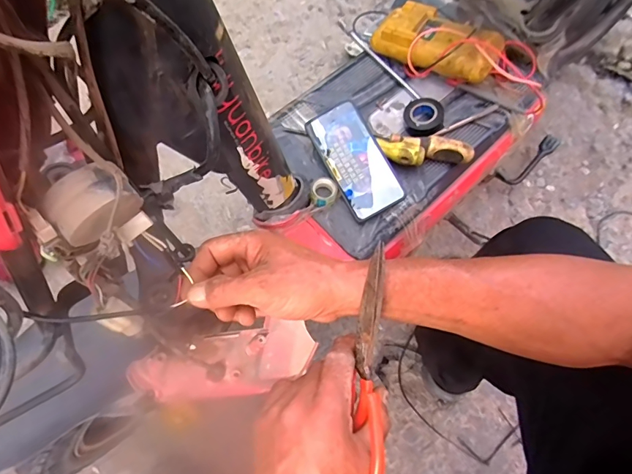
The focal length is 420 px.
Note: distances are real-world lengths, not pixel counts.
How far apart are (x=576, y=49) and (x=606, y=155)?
0.326 metres

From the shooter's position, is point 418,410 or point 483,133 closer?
point 483,133

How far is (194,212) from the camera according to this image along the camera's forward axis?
0.970m

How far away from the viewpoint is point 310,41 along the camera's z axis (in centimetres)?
118.3

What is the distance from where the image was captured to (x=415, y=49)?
0.636 metres

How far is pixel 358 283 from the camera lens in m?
0.321

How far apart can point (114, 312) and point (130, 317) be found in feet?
0.047

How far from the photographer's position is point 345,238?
560 millimetres

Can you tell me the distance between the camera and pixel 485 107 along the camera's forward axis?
64.7cm

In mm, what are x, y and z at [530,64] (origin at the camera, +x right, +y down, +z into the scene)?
(359, -288, 694)

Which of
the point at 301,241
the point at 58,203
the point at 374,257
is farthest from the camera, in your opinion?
the point at 301,241

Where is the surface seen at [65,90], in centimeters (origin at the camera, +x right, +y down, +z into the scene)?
(-12.6, -7.4, 20.9)

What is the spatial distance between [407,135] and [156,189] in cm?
40.8

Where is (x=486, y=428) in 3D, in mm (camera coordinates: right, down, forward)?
(328, 369, 801)

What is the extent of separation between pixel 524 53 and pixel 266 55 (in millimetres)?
704

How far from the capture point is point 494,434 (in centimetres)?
79.7

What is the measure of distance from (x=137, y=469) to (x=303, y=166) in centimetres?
66.4

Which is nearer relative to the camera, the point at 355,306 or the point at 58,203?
the point at 58,203

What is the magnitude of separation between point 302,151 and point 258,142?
0.225m

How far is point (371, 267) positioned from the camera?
0.314 m

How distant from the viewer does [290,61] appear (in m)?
1.156

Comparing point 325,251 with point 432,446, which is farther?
point 432,446

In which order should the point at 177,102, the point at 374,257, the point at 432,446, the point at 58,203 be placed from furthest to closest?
the point at 432,446, the point at 374,257, the point at 177,102, the point at 58,203
